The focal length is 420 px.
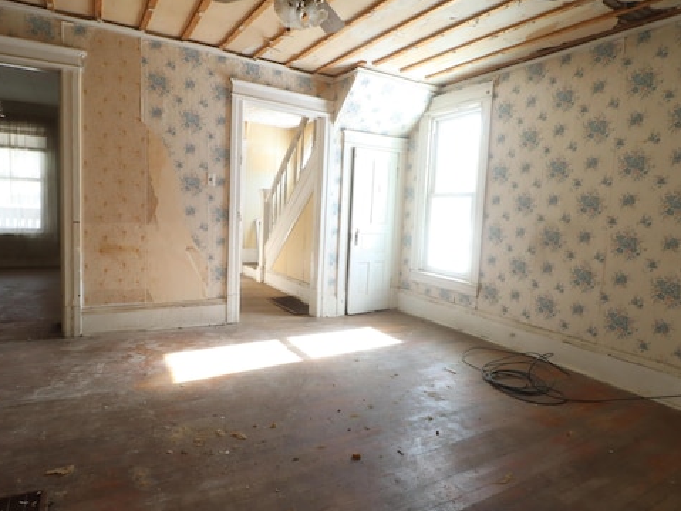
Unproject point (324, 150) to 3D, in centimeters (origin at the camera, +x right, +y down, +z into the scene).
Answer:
(-20, -126, 509)

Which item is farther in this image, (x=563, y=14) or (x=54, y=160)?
(x=54, y=160)

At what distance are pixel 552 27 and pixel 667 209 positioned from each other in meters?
1.69

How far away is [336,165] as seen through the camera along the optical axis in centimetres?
518

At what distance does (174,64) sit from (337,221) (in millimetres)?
2458

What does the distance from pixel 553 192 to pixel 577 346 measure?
4.58 feet

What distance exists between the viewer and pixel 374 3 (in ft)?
10.5

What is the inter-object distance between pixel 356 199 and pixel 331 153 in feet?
2.12

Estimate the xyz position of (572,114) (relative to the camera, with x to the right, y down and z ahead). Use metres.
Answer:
(2.05, -1.25, 3.88)

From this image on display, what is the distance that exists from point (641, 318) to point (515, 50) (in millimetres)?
2547

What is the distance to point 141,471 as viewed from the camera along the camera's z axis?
6.84ft

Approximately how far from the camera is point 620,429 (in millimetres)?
2849

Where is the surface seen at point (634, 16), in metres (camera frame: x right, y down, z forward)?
(2.20, -1.79, 3.30)

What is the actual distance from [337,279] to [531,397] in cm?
269

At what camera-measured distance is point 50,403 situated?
2.70m

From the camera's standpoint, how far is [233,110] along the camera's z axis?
14.7ft

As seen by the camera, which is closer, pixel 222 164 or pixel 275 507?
pixel 275 507

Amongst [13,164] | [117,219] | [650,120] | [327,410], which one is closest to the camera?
[327,410]

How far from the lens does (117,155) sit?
13.1 feet

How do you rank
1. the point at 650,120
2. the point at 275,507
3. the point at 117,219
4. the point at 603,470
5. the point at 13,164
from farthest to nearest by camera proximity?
1. the point at 13,164
2. the point at 117,219
3. the point at 650,120
4. the point at 603,470
5. the point at 275,507

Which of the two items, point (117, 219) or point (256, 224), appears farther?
point (256, 224)

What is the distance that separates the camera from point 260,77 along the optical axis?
15.2 ft

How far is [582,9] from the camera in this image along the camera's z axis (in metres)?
3.21
